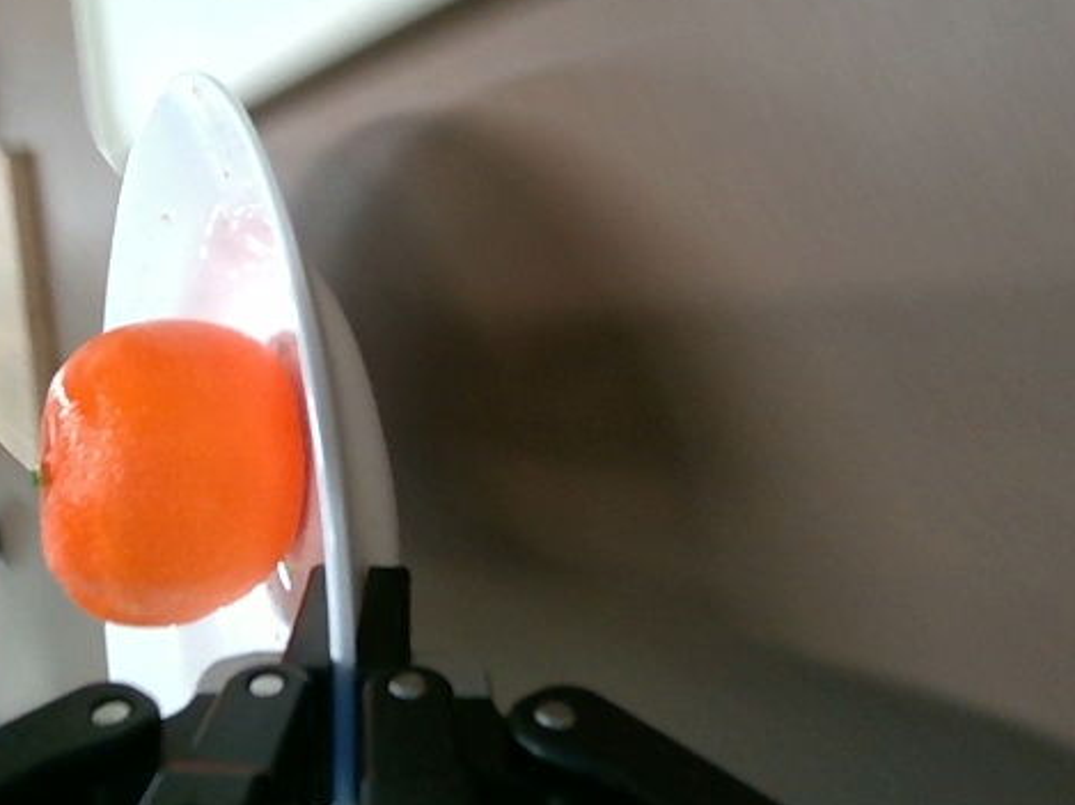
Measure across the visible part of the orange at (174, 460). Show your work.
Real span: about 6.8 cm
Endpoints: (174, 322), (174, 622)
Span in the image = 622 - 322 = 300 px
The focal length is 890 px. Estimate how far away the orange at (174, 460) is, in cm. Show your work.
Distance from the camera = focal length * real span / span in the image = 890 * 6.8 / 300 = 20.2 cm
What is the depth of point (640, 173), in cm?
16.9
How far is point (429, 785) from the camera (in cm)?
9.2
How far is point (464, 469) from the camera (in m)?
0.23
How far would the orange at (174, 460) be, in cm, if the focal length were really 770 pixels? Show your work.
Distance from the camera = focal length * real span / span in the image = 770 * 6.8 / 300 = 17.5 cm
